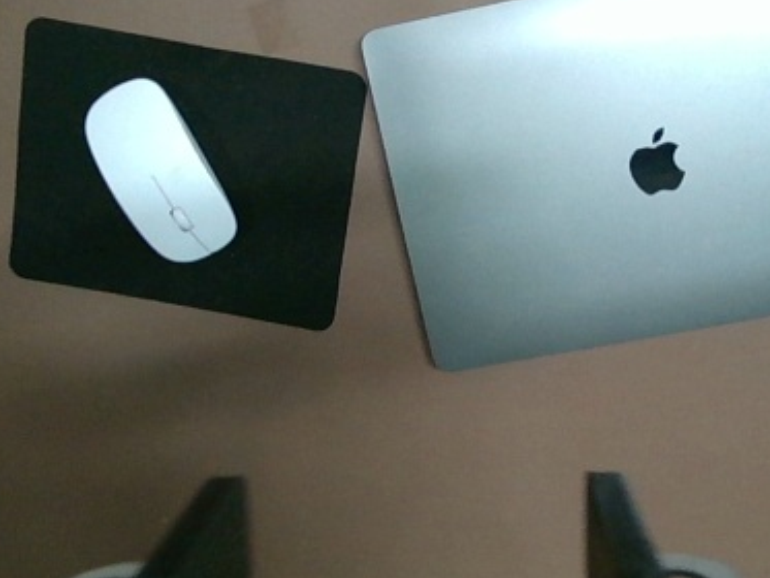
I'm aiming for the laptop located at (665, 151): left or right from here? Right.
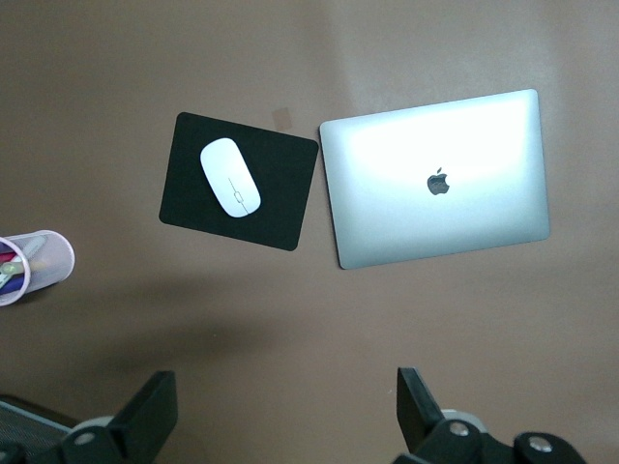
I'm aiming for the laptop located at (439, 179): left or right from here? Right.
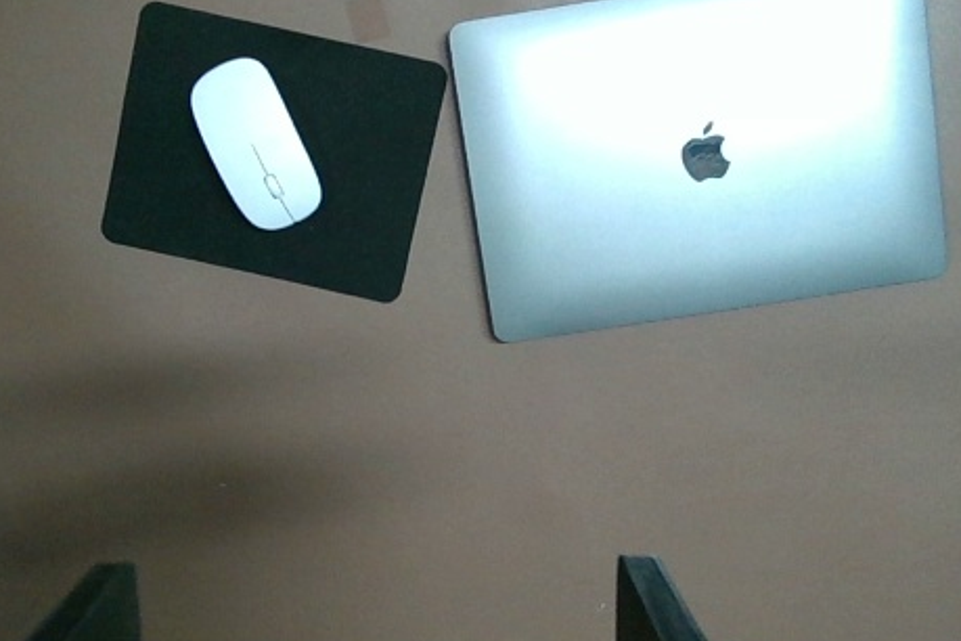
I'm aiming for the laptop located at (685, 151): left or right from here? Right.
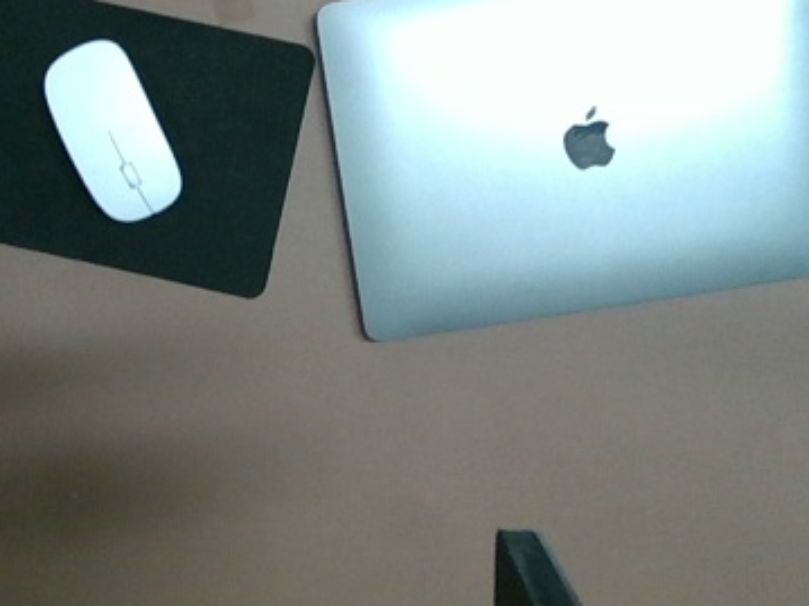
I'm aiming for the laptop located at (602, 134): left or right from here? Right.
